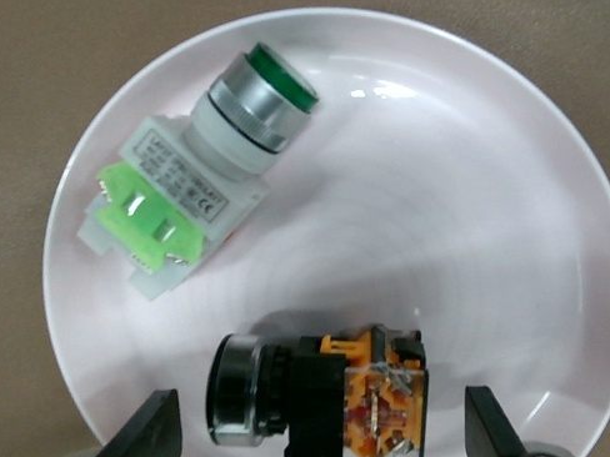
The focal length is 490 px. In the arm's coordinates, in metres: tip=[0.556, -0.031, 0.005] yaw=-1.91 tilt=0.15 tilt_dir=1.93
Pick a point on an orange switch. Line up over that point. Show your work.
Orange switch: pixel (320, 400)
Where the gripper would land: (322, 396)
Error right in the picture ≈ 0.002 m
Error up in the picture ≈ 0.008 m
Picture right, in the arm's axes = (cos(yaw), sin(yaw)) = (cos(-1.91), sin(-1.91)) = (-0.333, -0.943)
Picture up, in the arm's axes = (-sin(yaw), cos(yaw)) = (0.943, -0.333)
Move = error right * picture right + error up * picture up = 0.002 * (-0.333, -0.943) + 0.008 * (0.943, -0.333) = (0.007, -0.005) m
Target = tip + move = (0.556, -0.031) + (0.007, -0.005) = (0.563, -0.036) m
Distance to move = sqrt(0.007^2 + (-0.005)^2) = 0.009 m
Lined up to begin with (within 0.02 m)? 0.009 < 0.02, so yes
